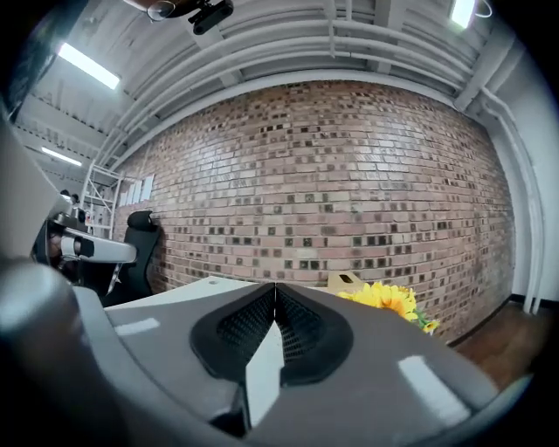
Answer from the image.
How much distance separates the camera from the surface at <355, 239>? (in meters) 0.603 m
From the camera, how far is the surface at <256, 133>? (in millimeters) 826 mm
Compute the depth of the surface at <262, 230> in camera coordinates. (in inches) 28.1 in
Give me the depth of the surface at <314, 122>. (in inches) 29.3 in
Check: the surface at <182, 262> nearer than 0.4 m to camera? nope
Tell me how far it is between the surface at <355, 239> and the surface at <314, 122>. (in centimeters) 76.9 cm
